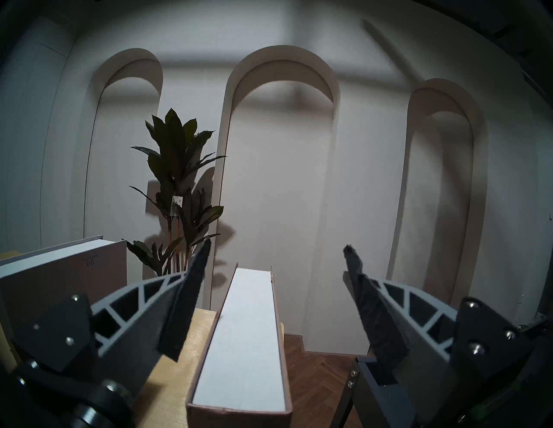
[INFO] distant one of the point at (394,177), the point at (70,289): The point at (394,177)
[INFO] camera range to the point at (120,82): 1.59 m
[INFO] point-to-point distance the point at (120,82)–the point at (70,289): 2.22 m
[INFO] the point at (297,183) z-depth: 1.60 m
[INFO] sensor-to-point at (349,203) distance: 1.40 m
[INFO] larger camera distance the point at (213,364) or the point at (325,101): The point at (325,101)
